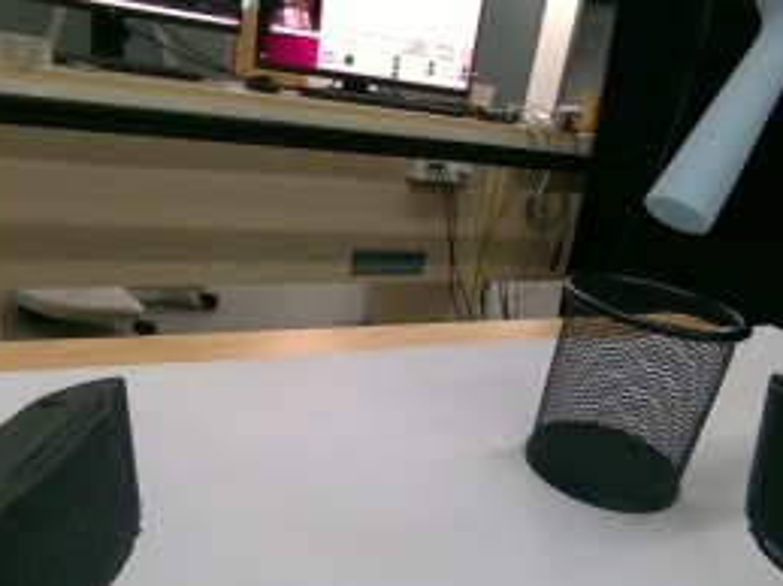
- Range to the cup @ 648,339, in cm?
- ~29.1 centimeters
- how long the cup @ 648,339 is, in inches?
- ~4.9 inches
